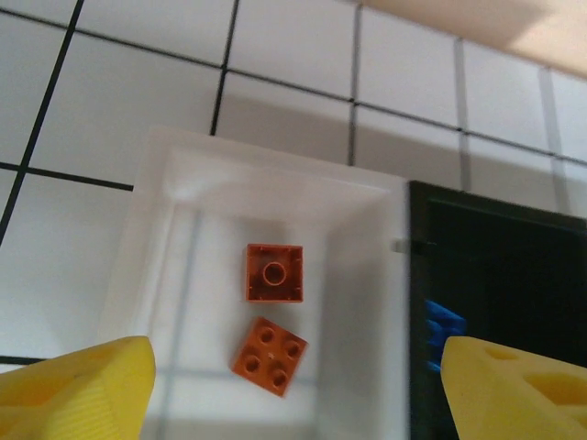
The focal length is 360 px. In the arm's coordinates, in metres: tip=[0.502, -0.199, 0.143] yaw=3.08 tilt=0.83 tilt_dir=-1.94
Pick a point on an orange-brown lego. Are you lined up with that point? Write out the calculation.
Orange-brown lego: pixel (268, 357)
Going straight down, the gripper lands at: (227, 346)
Gap right in the picture ~ 0.018 m
Gap up in the picture ~ -0.005 m
Picture right, in the arm's axes = (cos(yaw), sin(yaw)) = (cos(3.08), sin(3.08)) = (-0.998, 0.062)
Picture up, in the arm's axes = (-sin(yaw), cos(yaw)) = (-0.062, -0.998)
Move = gap right * picture right + gap up * picture up = 0.018 * (-0.998, 0.062) + (-0.005) * (-0.062, -0.998) = (-0.018, 0.006) m
Goal = tip + move = (0.502, -0.199) + (-0.018, 0.006) = (0.484, -0.193) m
Distance to move = sqrt((-0.018)**2 + 0.006**2) = 0.019 m
Lined up (within 0.02 m)? 0.019 < 0.02, so yes
